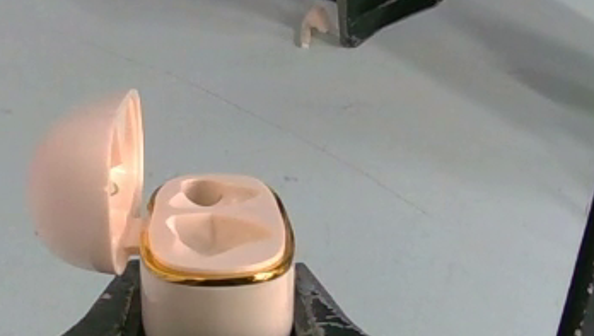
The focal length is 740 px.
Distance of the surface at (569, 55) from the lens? 0.571 metres
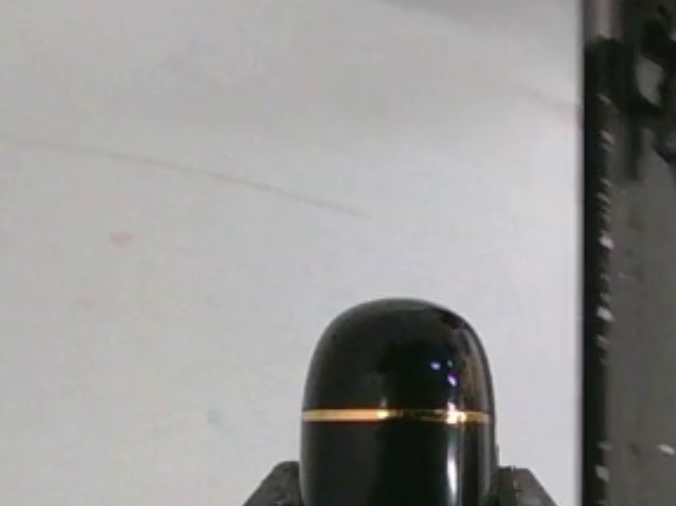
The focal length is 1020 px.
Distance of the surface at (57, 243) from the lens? 0.349 metres
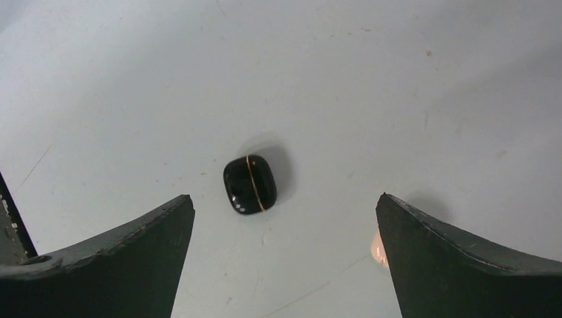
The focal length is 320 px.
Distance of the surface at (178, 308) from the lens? 0.321 metres
